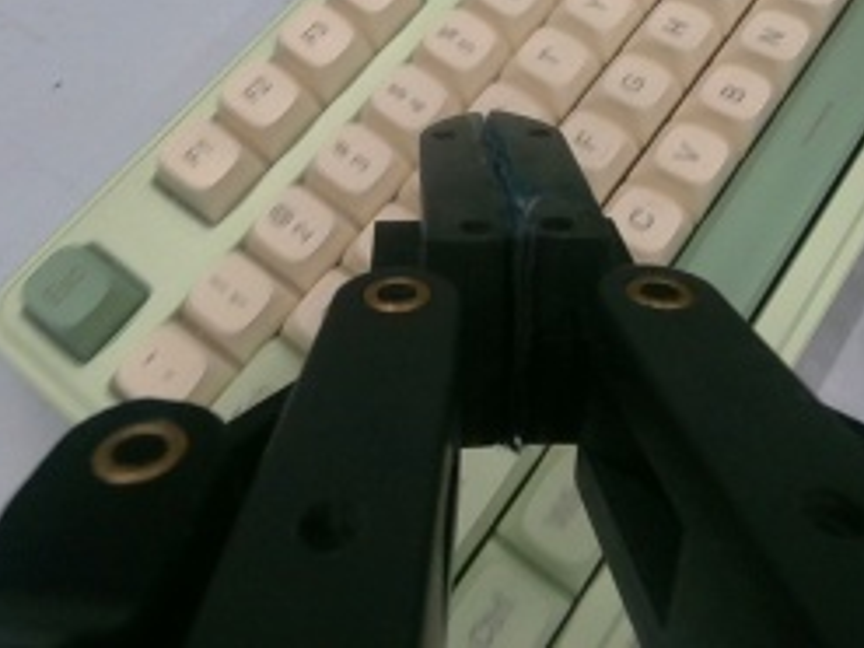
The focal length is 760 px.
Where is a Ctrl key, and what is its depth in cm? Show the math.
Location: (82, 288)
Edges: (46, 261), (115, 331)
Size in the image = √((115 - 46)² + (331 - 261)²) = 98 px
True size ≈ 1.9 cm
Distance = focal length × true size / size in the image = 760 × 1.9 / 98 = 14.7 cm
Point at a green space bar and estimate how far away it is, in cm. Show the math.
Location: (750, 232)
Edges: (788, 101), (855, 146)
Size in the image = √((855 - 788)² + (146 - 101)²) = 81 px
True size ≈ 1.6 cm
Distance = focal length × true size / size in the image = 760 × 1.6 / 81 = 15.0 cm
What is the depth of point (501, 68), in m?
0.176
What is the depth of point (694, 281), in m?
0.081
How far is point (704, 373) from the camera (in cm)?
6.7
